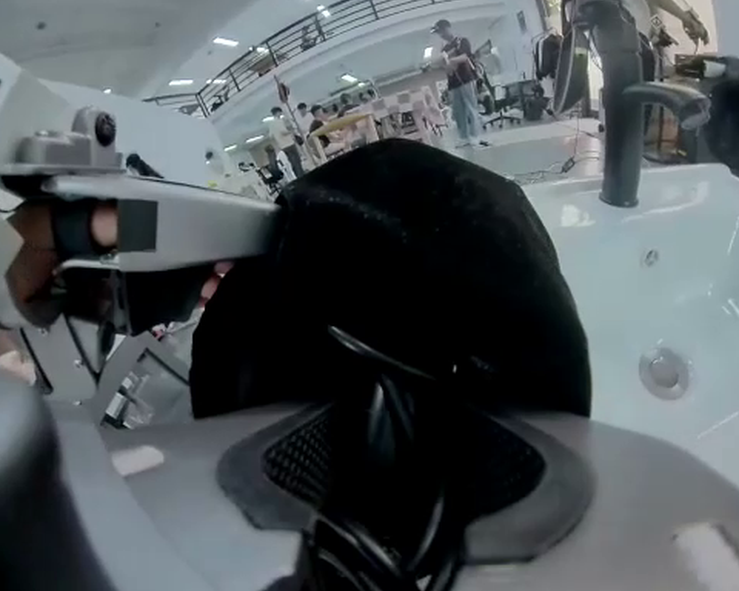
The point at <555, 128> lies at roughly 204.3 centimeters from the camera.
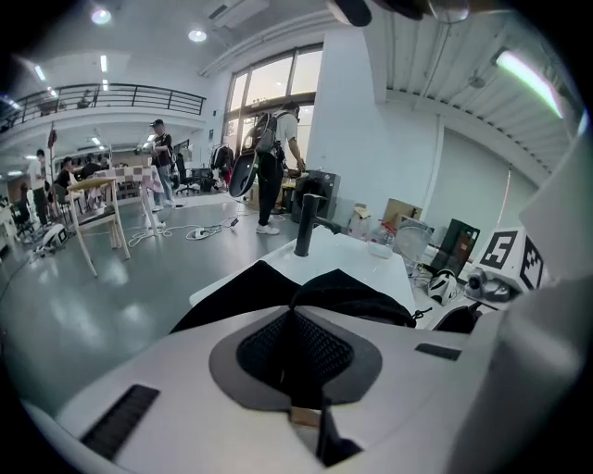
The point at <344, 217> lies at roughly 252.8 centimeters from the camera.
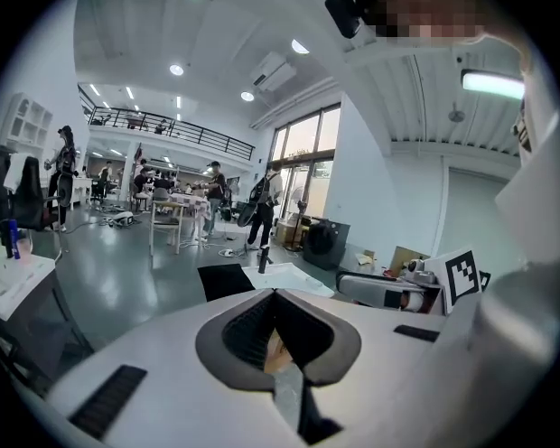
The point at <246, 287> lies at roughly 55.0 centimeters from the camera.
